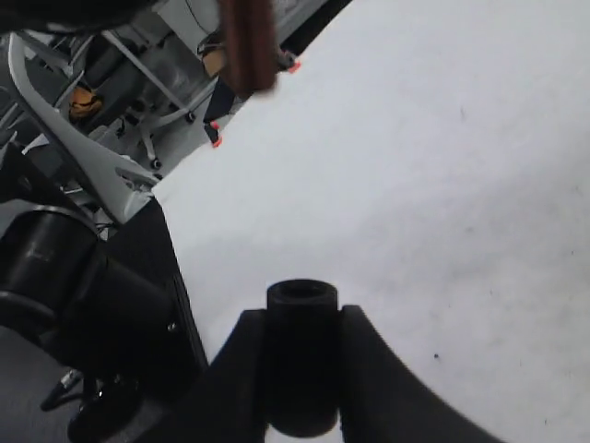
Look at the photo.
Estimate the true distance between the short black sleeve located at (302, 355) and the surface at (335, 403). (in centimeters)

1.4 cm

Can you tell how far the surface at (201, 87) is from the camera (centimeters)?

279.3 cm

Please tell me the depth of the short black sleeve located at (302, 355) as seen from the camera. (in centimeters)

10.2 cm

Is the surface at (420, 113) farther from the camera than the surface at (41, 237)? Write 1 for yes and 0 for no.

1

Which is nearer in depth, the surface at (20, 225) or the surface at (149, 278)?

the surface at (20, 225)

